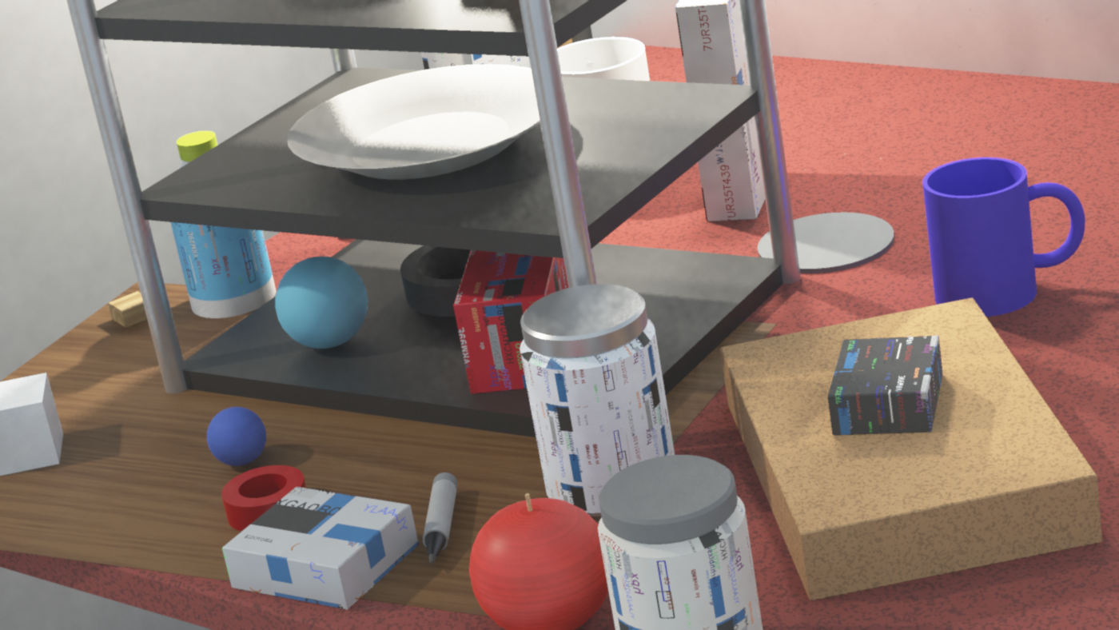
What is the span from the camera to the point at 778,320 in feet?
5.619

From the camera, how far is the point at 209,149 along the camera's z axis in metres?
1.844

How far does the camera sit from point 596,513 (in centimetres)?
149.1

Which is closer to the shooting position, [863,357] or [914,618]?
[914,618]

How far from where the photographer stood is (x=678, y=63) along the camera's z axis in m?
2.253

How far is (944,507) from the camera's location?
1.356 metres

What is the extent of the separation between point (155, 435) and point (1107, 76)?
33.83 inches

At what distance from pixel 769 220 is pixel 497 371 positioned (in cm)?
24.8

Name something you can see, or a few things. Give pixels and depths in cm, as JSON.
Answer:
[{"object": "ball", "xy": [236, 436], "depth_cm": 161.7}]

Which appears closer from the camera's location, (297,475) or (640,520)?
(640,520)

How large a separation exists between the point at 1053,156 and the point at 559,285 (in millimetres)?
462

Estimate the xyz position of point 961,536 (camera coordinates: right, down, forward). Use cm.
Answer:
(22.7, 12.5, 136.5)

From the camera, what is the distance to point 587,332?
1.446m

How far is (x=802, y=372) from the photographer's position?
1533 millimetres

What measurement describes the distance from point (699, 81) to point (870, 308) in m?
0.249

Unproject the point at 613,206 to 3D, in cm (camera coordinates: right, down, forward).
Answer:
(3.5, -6.9, 155.3)

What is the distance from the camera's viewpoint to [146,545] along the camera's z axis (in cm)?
155.8

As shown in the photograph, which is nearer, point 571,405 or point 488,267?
point 571,405
